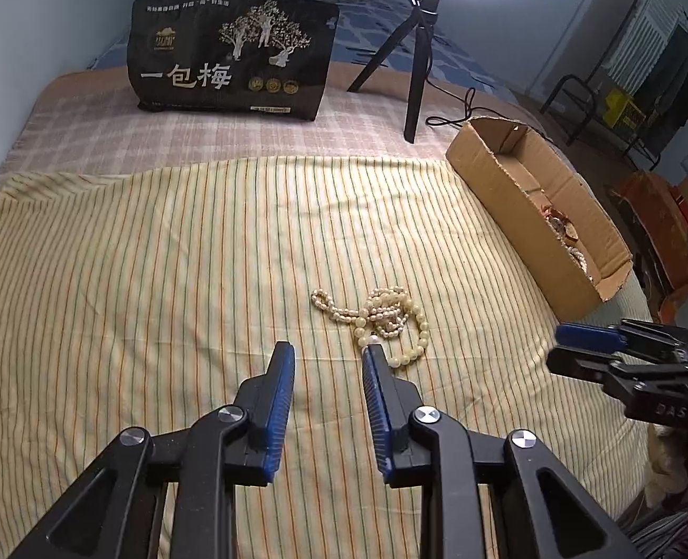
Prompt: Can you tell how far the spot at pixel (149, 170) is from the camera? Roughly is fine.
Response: 26 cm

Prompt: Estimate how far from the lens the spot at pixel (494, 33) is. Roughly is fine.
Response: 134 cm

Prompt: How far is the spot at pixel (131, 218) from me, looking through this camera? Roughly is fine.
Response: 23 cm

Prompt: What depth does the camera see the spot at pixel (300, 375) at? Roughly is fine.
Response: 21 cm

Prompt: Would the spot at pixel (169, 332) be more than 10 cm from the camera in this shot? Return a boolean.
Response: true

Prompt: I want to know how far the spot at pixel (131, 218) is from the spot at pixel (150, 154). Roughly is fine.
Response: 9 cm

